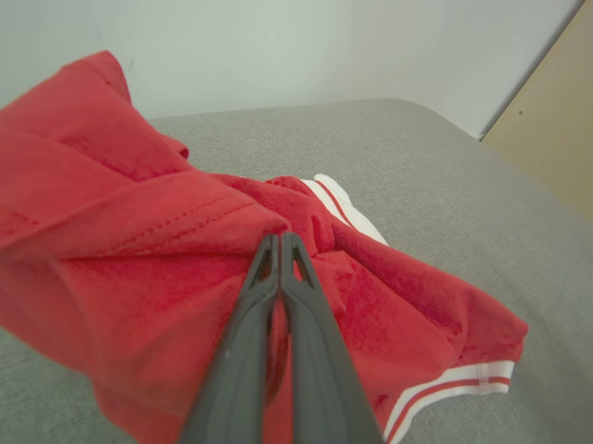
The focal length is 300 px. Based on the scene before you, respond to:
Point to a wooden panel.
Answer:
(590, 135)

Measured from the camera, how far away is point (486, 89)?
38.05 inches

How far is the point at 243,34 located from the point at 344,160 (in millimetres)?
268

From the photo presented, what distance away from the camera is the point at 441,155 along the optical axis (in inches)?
18.36

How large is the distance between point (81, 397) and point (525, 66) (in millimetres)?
1335

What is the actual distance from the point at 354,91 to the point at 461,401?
0.615 meters

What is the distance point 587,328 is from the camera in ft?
0.928

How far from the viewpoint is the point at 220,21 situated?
1.389ft

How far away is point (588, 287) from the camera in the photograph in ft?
1.069

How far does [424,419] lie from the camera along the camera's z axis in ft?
0.582

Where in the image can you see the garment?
[128,246]

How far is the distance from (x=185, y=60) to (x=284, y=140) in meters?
0.217

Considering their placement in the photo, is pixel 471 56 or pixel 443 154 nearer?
pixel 443 154

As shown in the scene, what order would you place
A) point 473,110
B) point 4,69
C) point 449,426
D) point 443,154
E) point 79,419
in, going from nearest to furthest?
point 79,419 → point 449,426 → point 4,69 → point 443,154 → point 473,110

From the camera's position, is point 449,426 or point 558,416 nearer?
point 449,426

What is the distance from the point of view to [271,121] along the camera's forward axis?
0.386 metres

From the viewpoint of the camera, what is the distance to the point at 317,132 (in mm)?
398

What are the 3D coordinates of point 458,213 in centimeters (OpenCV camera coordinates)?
(18.5, -1.0, 35.6)

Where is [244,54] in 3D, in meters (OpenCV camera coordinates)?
(-0.081, -0.263, 0.475)
